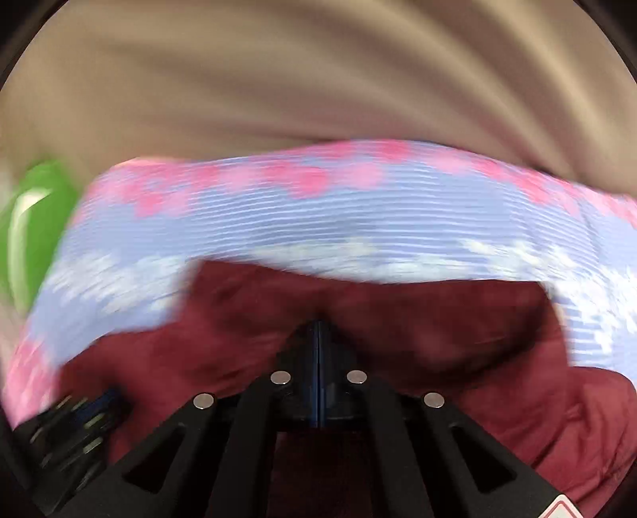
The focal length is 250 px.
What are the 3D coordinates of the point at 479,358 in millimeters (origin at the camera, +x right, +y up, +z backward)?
(89, -53, -107)

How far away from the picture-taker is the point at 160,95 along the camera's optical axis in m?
0.164

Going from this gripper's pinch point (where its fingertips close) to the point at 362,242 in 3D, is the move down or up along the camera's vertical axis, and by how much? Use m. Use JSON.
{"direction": "up", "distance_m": 0.050}

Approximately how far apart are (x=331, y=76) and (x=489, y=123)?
12.9cm

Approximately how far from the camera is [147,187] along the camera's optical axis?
21.6 centimetres

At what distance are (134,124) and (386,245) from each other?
1.004 ft

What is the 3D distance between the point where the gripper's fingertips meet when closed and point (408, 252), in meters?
0.076

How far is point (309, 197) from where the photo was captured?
18.9cm

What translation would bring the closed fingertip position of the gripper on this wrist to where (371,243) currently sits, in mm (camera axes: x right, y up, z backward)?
(34, 50, -33)

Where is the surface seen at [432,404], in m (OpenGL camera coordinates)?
(0.035, -0.044, -0.061)

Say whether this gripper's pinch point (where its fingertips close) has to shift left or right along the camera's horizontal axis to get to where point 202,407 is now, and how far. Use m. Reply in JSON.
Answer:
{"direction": "left", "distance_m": 0.037}

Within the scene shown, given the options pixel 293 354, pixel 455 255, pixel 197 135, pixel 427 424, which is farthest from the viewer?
pixel 197 135

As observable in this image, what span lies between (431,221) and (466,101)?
10.1cm

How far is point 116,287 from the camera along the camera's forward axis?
0.175m

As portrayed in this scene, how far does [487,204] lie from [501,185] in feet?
0.096

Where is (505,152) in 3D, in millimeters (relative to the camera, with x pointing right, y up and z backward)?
(163, 96, -154)

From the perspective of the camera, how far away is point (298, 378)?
81 millimetres

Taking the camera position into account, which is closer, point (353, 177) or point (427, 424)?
point (427, 424)

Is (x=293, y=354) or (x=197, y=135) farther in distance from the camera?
(x=197, y=135)

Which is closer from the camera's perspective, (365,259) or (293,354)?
(293,354)

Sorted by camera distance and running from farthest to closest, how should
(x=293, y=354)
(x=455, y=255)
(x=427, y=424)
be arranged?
(x=455, y=255), (x=293, y=354), (x=427, y=424)

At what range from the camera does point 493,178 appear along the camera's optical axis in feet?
0.522

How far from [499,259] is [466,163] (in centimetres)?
8.8

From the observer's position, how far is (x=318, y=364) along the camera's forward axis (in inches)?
3.47

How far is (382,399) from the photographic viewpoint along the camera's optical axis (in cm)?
6.6

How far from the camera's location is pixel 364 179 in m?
0.185
